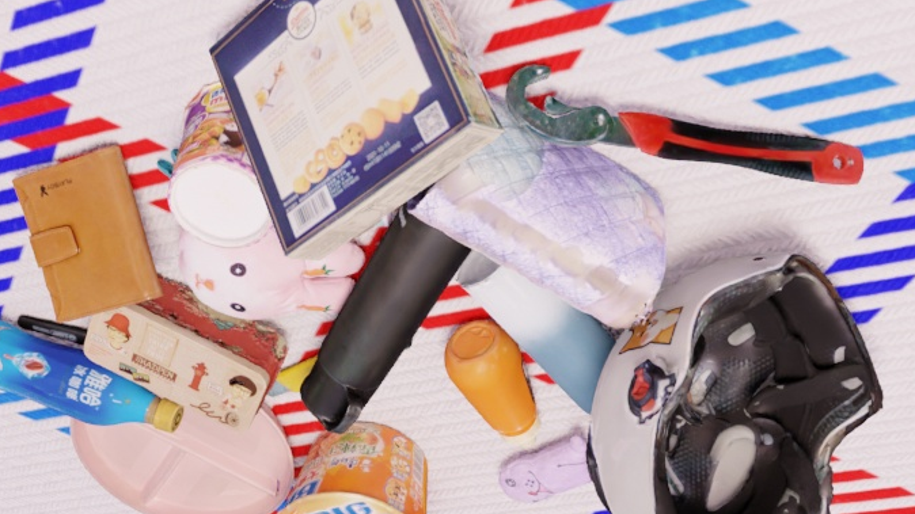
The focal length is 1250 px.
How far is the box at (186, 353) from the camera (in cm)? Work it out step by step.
Edges: (91, 316), (266, 394)
Real size across the view ≈ 17.4 cm
Size in the image = √((266 - 91)² + (394 - 316)²) = 192 px
Depth = focal length × real size / size in the image = 1250 × 17.4 / 192 = 113.3 cm
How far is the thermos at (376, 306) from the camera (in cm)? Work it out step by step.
Edges: (436, 230), (314, 417)
Real size across the view ≈ 18.7 cm
Size in the image = √((436 - 314)² + (417 - 230)²) = 223 px
Depth = focal length × real size / size in the image = 1250 × 18.7 / 223 = 104.8 cm
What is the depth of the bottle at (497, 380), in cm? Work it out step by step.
Edges: (455, 329), (537, 425)
Real size across the view ≈ 11.3 cm
Size in the image = √((537 - 455)² + (425 - 329)²) = 126 px
Depth = focal length × real size / size in the image = 1250 × 11.3 / 126 = 112.1 cm
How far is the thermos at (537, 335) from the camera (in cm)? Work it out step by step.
Edges: (473, 251), (600, 376)
Real size across the view ≈ 15.1 cm
Size in the image = √((600 - 473)² + (376 - 251)²) = 178 px
Depth = focal length × real size / size in the image = 1250 × 15.1 / 178 = 106.0 cm
